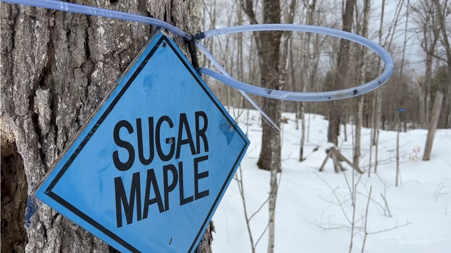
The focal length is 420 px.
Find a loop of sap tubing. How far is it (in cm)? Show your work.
Position in the image: (301, 94)
Edge pixels: (194, 38), (391, 71)
Size in pixels = sqrt((391 - 194)^2 + (71 - 38)^2) = 200 px
Physical size ≈ 25.0 cm
Depth = focal length * physical size / size in pixels = 420 * 25.0 / 200 = 52.5 cm
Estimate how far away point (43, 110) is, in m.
0.44
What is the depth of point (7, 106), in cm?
43.7
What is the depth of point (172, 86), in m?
0.49
